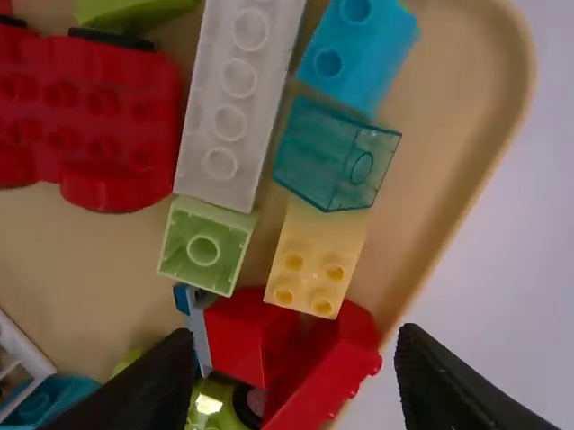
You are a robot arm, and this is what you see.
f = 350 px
Operator: how much further is the surface at (28, 380) than the surface at (552, 22) from the cam
Robot: Roughly 7.1 cm farther from the camera.
Operator: how much further is the light green block at pixel (205, 246) than the blue block at pixel (354, 53) from the cam
Robot: Roughly 3.6 cm farther from the camera.
Operator: Depth to the red studded block at pixel (107, 116), please.
Robot: That's 12.6 cm.
Operator: Let me know the depth of the pale yellow block at pixel (318, 260).
Robot: Its depth is about 14.0 cm.
Operator: Of the two, the surface at (399, 59) and the surface at (352, 213), which one is farther back?
Robot: Probably the surface at (352, 213).
Operator: How far from the camera would you say the white block at pixel (235, 98) is?
Robot: It's roughly 12.6 cm from the lens.
